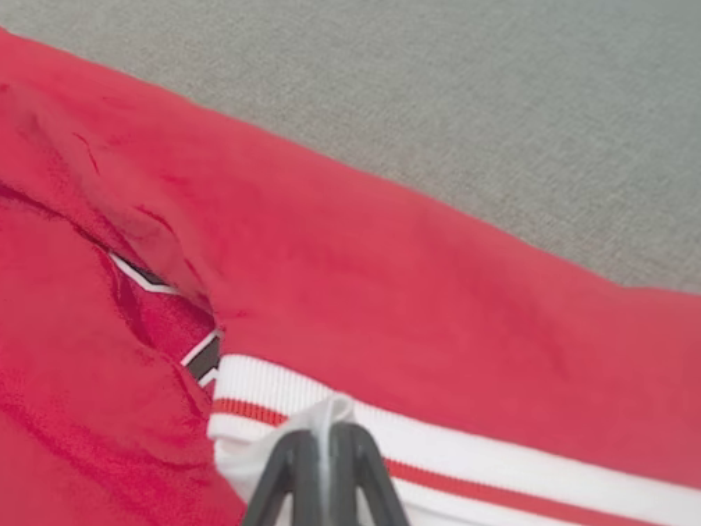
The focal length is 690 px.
nearest pick (the spot at pixel 117,99, the garment at 36,390):
garment at 36,390
the spot at pixel 605,214/the spot at pixel 302,38 farther from lens:
spot at pixel 302,38
the spot at pixel 445,35 distance from viewpoint (cm):
28.4
the spot at pixel 666,376 z distance from camera (cm):
13.7
closer to viewer the spot at pixel 188,379 vs the spot at pixel 369,144:
spot at pixel 188,379
